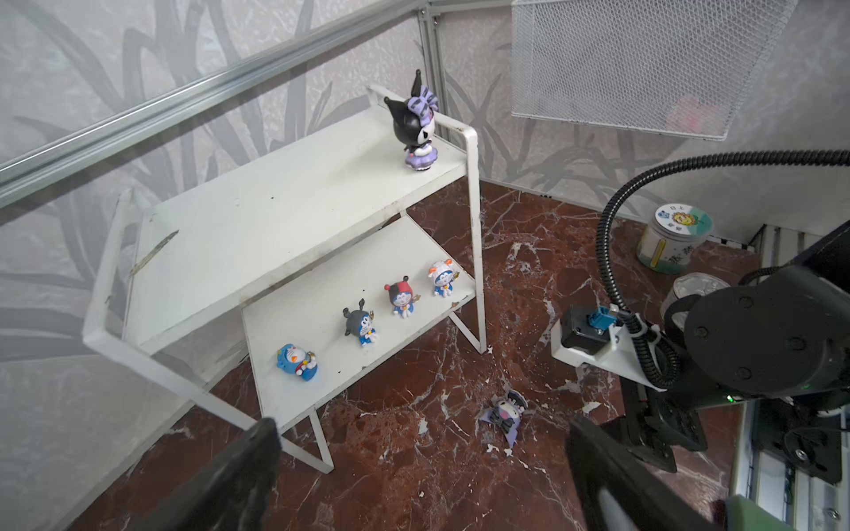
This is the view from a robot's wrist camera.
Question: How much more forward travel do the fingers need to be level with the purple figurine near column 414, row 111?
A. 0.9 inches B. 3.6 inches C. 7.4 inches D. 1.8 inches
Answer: C

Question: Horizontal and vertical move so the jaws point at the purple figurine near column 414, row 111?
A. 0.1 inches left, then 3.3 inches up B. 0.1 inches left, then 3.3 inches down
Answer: A

